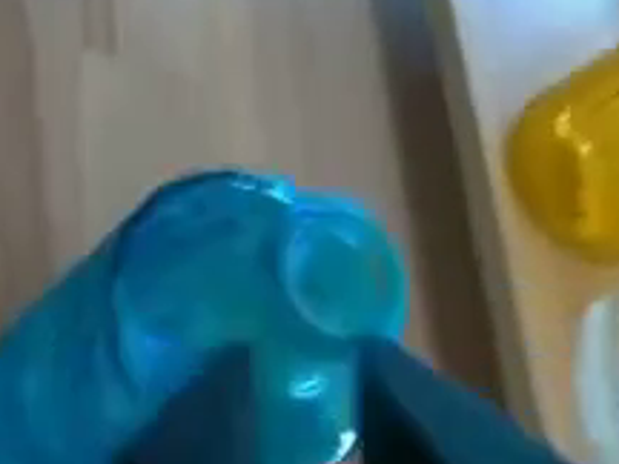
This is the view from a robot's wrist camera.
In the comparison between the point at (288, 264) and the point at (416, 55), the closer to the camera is the point at (288, 264).
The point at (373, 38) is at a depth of 14.2 in.
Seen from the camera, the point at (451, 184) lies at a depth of 14.0 in.
